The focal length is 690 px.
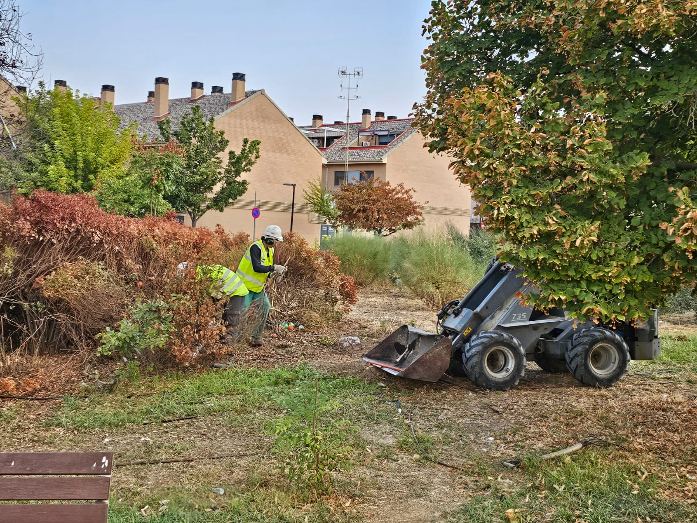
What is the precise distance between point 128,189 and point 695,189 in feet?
45.3

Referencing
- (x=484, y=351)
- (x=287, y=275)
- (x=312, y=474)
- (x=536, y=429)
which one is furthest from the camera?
(x=287, y=275)

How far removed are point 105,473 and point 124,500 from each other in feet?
5.56

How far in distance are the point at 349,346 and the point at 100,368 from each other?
3.52 metres

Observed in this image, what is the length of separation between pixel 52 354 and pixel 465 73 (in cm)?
584

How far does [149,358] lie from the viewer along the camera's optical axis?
780 cm

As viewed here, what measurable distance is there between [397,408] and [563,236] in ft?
9.36

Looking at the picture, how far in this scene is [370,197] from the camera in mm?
36062

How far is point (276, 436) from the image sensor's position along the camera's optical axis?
230 inches

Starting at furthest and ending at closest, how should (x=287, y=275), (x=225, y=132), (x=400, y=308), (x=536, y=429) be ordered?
1. (x=225, y=132)
2. (x=400, y=308)
3. (x=287, y=275)
4. (x=536, y=429)

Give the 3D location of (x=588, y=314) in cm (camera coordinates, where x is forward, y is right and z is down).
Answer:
(479, 167, 37)

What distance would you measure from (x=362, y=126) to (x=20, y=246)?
164ft

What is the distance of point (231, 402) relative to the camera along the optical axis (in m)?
6.80

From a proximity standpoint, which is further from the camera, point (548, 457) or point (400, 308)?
point (400, 308)

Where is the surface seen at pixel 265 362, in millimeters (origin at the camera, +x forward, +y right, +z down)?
(8836, -1061, 1302)

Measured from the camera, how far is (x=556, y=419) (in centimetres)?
656

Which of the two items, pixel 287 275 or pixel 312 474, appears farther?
pixel 287 275

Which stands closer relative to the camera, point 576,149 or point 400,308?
point 576,149

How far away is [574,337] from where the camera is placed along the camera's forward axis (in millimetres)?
7922

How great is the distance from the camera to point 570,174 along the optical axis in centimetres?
496

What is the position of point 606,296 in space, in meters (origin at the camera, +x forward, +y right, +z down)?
(4.83, 1.81, 0.24)

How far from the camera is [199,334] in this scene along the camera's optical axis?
788 cm

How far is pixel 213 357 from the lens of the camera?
8312 millimetres
